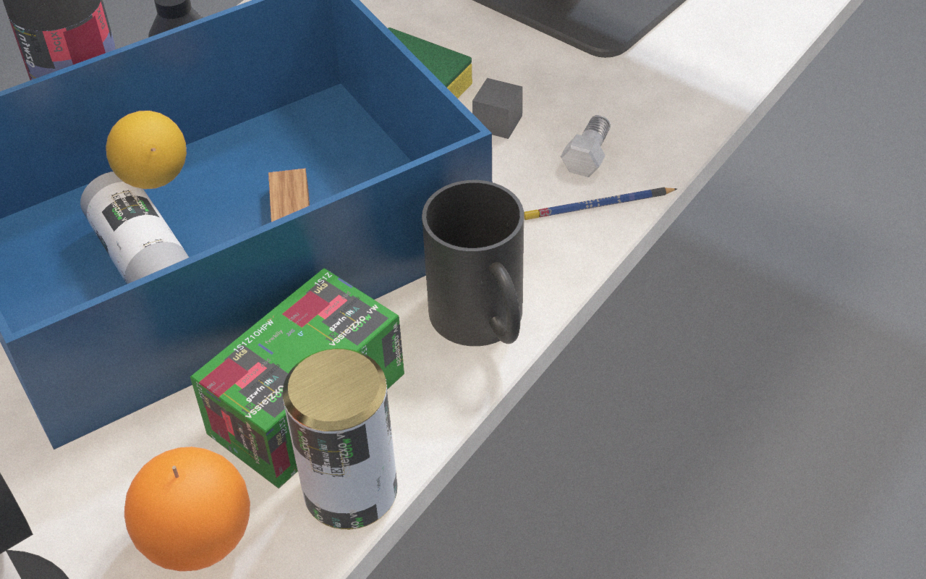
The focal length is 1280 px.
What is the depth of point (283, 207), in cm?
106.3
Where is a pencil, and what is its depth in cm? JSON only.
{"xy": [597, 203], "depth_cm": 108.1}
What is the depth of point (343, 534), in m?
0.88
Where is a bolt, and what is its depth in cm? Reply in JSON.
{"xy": [587, 148], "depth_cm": 109.0}
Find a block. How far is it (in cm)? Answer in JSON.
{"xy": [498, 106], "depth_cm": 112.5}
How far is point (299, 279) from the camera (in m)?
0.96
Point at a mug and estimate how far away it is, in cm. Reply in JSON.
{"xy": [474, 273], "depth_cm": 92.5}
